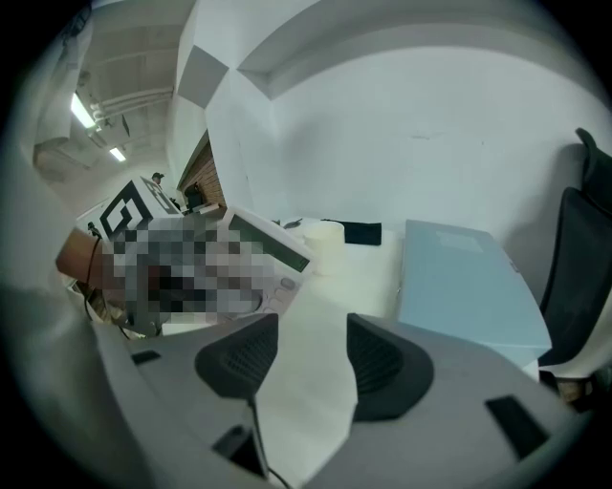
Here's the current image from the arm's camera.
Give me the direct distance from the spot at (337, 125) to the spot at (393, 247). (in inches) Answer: 17.5 in
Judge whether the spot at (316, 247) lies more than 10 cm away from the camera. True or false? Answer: true
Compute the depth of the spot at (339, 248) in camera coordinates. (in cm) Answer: 27.2 cm
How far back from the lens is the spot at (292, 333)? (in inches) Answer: 7.7 in
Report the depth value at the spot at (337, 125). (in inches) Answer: 16.4 in
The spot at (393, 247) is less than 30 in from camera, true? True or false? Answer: true
